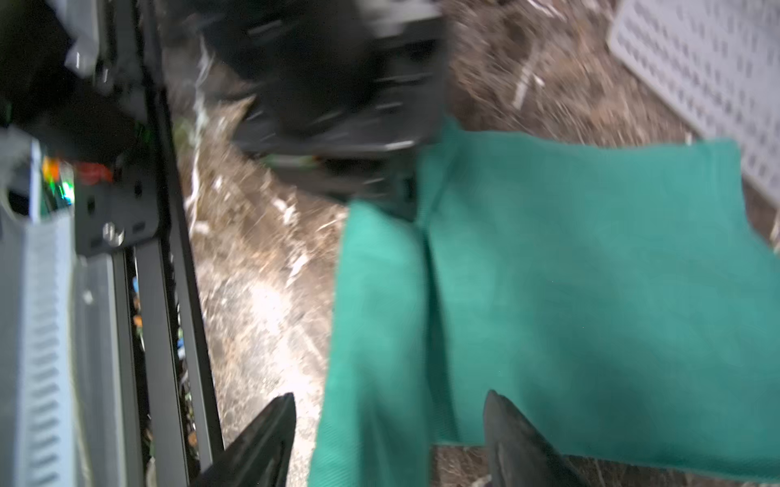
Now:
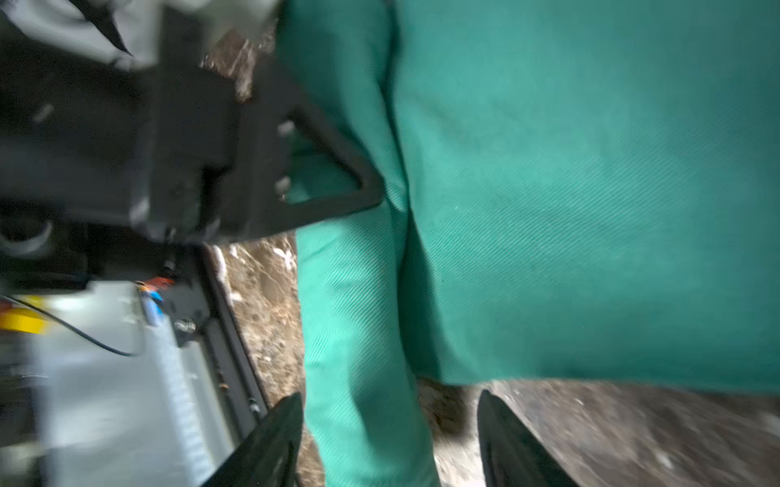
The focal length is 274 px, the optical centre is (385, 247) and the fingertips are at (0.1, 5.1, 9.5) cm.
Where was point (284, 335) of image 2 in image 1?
[255, 282]
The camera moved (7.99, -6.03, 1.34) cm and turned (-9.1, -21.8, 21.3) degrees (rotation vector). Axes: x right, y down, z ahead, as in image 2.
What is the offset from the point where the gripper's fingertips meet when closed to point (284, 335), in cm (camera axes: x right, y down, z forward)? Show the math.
In image 1: (255, 282)
Lens distortion: small
Without the rotation = (255, 282) rotated by (9.1, 21.8, -21.3) degrees = (378, 260)
Parallax in x = 378 − 284 = 94 px
Pixels from centre = 378 − 385 = -7 px
Depth = (focal length × move right − pixels from centre × move ahead) / parallax = (274 × 7.99 − (-7) × 1.34) / 94 = (2189.26 − (-9.38)) / 94 = 2198.64 / 94 = 23.4 cm
Right of the camera ≈ -8.6 cm
Down from the camera ≈ 7.0 cm
Offset = (right, down, depth) − fingertips = (-8.6, 7.0, 23.4) − (0.1, 5.1, 9.5) = (-8.7, 1.9, 13.9) cm
Would closing now pinch that exact spot? no
